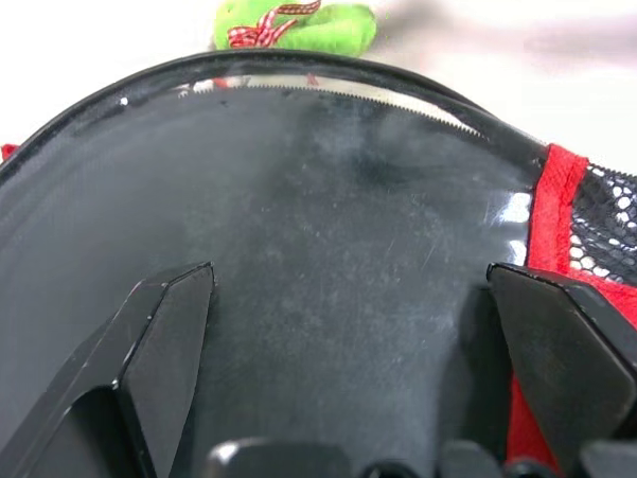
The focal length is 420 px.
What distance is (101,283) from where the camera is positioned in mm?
112

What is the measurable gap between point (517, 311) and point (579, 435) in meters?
0.028

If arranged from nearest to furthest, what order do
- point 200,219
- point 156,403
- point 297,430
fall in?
point 156,403 < point 297,430 < point 200,219

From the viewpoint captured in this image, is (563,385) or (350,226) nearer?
(563,385)

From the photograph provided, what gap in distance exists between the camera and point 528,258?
110mm

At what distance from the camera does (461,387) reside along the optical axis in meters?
0.093

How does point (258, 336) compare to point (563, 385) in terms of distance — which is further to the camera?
point (258, 336)

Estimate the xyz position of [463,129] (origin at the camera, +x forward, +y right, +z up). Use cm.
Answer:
(13.1, 4.5, 3.4)

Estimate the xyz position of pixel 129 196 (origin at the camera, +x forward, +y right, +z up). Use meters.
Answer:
(0.128, -0.058, 0.013)

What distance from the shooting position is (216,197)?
0.124 meters

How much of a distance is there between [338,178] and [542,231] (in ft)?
0.190

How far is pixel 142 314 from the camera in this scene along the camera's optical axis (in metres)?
0.069

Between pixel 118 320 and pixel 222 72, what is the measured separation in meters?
0.113

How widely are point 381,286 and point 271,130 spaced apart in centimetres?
6.6

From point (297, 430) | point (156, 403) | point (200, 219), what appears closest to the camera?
point (156, 403)

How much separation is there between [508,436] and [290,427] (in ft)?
0.151

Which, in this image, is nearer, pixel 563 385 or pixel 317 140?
pixel 563 385

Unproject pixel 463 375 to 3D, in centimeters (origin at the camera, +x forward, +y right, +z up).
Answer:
(9.5, 3.3, -3.1)

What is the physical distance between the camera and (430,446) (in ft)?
0.287

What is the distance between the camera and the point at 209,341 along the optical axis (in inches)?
4.00

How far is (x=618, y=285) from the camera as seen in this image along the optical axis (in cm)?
10.4

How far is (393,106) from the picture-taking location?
140mm

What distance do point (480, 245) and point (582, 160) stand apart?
0.143 ft
